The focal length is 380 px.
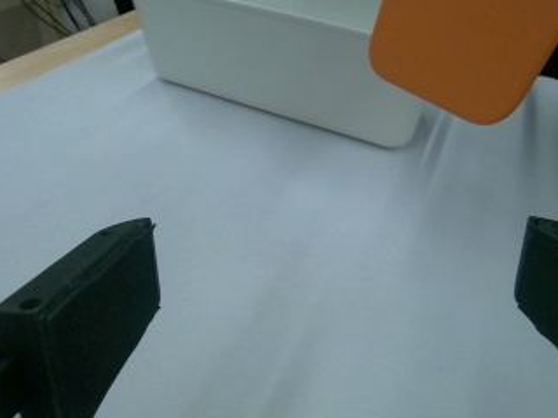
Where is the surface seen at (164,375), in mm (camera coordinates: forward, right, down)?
(187, -56, 82)

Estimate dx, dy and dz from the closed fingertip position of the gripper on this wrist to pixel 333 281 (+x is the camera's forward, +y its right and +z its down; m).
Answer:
(0.114, 0.018, 0.037)

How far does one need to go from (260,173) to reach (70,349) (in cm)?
23.5

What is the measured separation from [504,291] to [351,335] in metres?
0.101

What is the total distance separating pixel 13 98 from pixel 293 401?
1.199ft

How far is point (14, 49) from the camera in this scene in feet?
5.075

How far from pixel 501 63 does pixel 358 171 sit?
0.152m

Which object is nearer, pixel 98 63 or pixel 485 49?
pixel 485 49

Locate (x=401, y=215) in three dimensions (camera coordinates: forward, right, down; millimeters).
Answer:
(264, 87, 4)

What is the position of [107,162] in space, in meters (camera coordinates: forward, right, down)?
(0.297, -0.133, -0.036)

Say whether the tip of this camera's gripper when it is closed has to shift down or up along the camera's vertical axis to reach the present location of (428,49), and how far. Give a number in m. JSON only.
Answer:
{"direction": "up", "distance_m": 0.078}

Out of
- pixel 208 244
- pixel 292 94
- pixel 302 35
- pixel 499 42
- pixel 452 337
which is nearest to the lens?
pixel 499 42

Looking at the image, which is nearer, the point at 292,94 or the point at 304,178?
the point at 304,178

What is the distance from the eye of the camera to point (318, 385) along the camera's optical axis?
184 mm

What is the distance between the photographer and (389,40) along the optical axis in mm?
174

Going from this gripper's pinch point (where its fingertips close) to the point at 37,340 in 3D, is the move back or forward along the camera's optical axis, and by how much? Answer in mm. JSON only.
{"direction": "back", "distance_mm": 55}

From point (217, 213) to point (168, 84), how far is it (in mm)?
187

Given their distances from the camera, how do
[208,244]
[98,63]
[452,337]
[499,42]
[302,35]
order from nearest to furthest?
[499,42] → [452,337] → [208,244] → [302,35] → [98,63]

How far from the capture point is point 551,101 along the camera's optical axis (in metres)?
0.378

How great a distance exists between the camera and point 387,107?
28.3cm

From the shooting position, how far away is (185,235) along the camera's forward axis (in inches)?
9.78

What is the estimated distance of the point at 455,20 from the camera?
154mm

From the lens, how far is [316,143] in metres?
0.319

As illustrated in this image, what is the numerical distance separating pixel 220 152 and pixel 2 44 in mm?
1760

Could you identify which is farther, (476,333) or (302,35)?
(302,35)

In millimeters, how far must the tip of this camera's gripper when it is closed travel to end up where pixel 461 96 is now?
101

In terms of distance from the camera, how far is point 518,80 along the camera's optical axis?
0.148m
